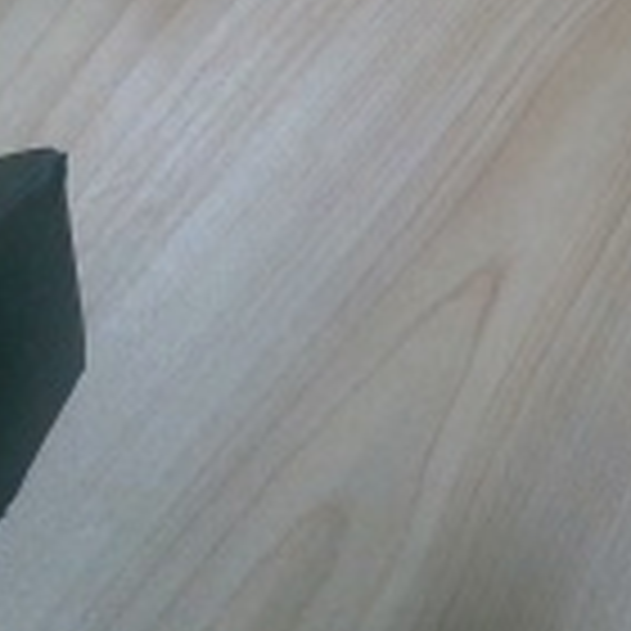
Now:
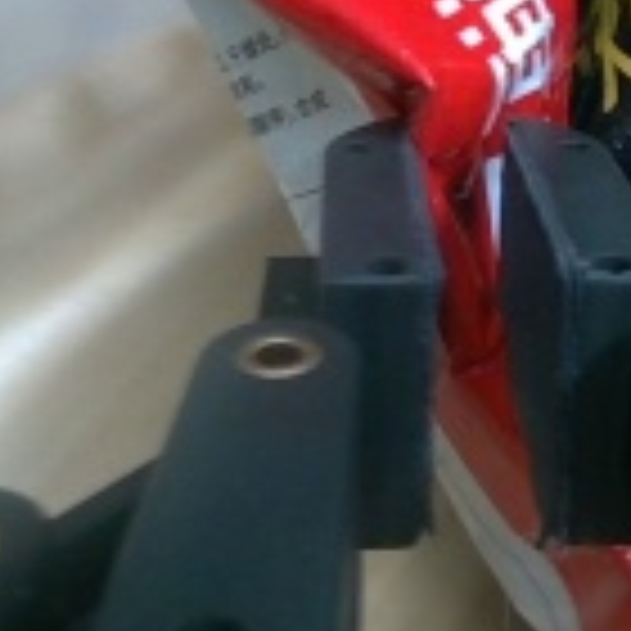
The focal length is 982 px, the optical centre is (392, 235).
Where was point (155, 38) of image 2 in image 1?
out of view
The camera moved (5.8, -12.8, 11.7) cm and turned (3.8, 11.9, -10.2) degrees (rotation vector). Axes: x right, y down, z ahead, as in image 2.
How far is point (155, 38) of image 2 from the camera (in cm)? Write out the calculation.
In image 1: out of view, so can't triangulate
Estimated depth ≈ 19.9 cm
